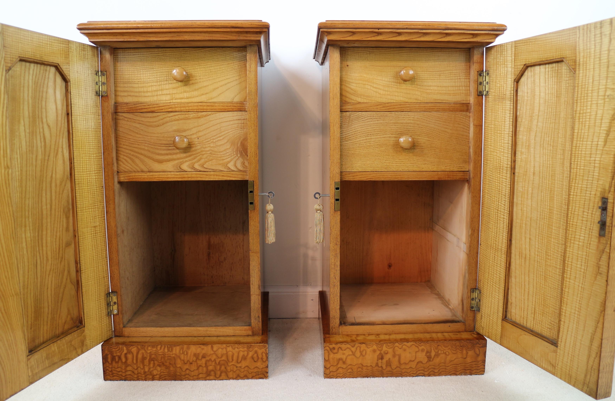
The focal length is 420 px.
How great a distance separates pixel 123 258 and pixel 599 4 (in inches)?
85.2

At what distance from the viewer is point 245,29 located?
1231 millimetres

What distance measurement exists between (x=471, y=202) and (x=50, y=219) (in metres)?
1.28

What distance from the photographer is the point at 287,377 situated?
4.70 ft

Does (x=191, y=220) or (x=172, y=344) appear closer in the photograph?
(x=172, y=344)

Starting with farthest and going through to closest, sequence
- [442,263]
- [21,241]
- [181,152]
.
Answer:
[442,263]
[181,152]
[21,241]

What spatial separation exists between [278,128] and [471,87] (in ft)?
2.65

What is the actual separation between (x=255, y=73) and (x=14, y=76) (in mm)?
636

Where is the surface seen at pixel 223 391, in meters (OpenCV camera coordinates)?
(-0.27, 0.61, 1.34)

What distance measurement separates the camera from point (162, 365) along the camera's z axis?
1384 millimetres

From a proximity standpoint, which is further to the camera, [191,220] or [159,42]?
[191,220]

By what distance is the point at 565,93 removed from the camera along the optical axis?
42.7 inches

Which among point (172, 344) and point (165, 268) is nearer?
point (172, 344)

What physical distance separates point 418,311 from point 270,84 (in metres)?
1.09

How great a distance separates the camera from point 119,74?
131cm

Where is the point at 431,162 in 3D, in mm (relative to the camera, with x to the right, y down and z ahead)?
(404, -125, 1365)

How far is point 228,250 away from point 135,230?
0.43 meters

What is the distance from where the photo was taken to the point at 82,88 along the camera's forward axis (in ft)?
4.11

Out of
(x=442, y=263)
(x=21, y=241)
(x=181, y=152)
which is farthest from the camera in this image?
(x=442, y=263)

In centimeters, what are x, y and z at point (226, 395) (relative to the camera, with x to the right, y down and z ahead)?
(-26, 62, 132)

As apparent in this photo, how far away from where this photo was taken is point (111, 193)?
52.7 inches

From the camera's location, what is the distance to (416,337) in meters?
1.41

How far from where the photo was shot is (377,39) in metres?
1.26
